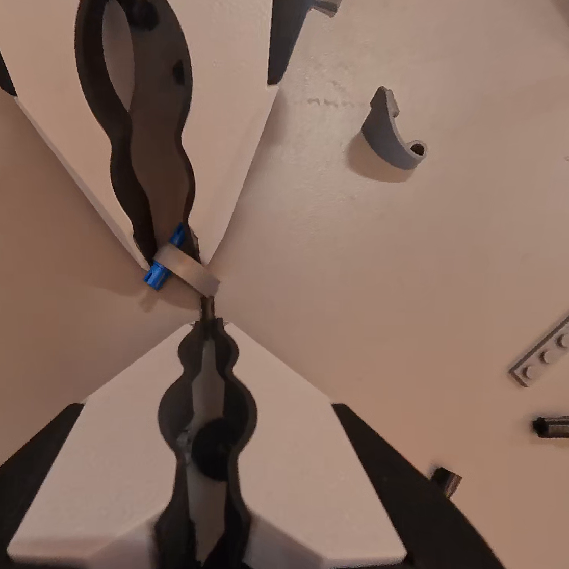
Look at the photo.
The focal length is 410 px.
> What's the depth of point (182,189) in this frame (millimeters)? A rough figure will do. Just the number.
161
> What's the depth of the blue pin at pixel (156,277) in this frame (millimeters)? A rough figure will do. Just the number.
142
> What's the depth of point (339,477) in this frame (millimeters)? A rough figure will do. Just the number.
74
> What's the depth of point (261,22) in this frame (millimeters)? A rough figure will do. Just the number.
102
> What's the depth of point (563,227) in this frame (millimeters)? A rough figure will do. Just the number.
178
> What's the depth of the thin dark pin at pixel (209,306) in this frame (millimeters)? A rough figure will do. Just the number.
151
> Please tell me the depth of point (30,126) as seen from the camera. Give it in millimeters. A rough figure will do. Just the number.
157
